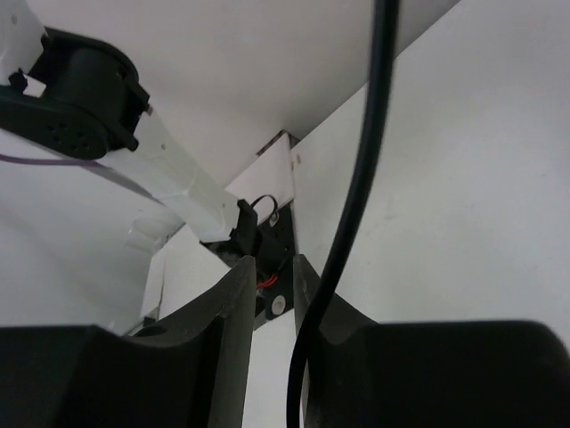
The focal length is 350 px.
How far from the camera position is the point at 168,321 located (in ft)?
0.265

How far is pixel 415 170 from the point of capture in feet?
1.505

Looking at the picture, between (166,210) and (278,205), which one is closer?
(278,205)

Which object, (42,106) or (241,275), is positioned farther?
(42,106)

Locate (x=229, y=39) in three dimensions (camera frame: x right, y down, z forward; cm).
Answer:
(-10.2, -31.3, 61.9)

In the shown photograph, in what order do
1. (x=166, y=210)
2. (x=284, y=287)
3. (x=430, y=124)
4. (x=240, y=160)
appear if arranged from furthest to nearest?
(x=166, y=210)
(x=240, y=160)
(x=284, y=287)
(x=430, y=124)

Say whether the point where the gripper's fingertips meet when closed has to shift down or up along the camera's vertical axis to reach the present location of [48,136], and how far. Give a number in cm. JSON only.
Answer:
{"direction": "up", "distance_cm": 8.7}

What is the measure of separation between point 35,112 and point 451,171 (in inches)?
16.56

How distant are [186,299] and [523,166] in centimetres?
68.3

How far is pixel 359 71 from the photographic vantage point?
690 millimetres

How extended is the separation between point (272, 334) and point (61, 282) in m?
0.944

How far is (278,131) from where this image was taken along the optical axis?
0.781m

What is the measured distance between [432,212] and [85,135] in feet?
1.206

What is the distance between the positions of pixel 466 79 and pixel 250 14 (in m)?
0.363

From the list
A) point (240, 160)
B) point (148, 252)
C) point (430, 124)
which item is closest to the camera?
point (430, 124)

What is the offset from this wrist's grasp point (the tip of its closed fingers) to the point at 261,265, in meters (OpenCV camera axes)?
(-0.034, 0.056, 0.398)

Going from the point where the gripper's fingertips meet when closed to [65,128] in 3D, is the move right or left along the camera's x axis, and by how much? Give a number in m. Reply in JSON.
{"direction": "left", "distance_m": 0.179}

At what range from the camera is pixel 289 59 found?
65.8cm

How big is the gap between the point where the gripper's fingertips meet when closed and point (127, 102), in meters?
0.270

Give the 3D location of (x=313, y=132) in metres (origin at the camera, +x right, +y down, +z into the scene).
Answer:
(0.051, -0.164, 0.687)

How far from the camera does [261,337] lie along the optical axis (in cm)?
54.4

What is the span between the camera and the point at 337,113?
25.67 inches

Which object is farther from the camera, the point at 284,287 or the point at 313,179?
the point at 313,179

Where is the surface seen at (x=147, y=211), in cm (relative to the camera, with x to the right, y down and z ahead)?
(-39.0, -1.4, 98.4)

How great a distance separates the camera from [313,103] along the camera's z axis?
73.7 centimetres

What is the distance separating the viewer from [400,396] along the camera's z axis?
0.100 ft

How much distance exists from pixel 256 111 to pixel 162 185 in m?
0.400
